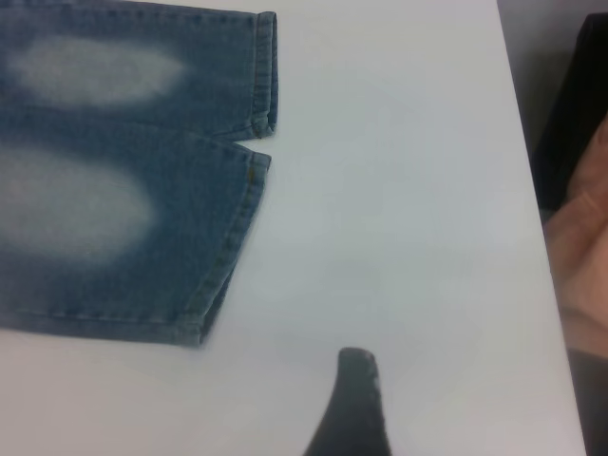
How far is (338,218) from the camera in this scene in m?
0.497

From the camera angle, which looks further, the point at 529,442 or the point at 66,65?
the point at 66,65

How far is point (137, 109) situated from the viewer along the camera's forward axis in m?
0.563

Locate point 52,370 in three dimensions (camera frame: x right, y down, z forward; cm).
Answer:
(-17.8, 10.0, 42.1)

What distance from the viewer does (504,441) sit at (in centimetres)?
40.2

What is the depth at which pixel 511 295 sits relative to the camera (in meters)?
0.461

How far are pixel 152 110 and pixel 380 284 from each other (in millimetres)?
280

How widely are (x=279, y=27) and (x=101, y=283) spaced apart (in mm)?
347

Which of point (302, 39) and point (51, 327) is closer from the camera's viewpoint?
point (51, 327)

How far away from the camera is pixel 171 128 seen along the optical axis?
53.8 cm

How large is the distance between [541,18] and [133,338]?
0.666m

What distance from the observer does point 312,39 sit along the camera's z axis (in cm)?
62.4

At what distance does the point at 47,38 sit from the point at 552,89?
2.116 ft

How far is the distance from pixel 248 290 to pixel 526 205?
255mm

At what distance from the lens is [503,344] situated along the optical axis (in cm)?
43.9

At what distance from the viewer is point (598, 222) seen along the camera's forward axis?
629 mm

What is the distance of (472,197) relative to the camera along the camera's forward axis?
0.513 meters

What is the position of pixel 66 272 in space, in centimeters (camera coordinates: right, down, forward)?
(-18.5, 3.1, 46.2)

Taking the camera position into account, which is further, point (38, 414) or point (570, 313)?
point (570, 313)

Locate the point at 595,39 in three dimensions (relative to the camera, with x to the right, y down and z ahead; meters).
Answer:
(0.354, -0.232, 0.696)

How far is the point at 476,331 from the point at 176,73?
1.258 feet
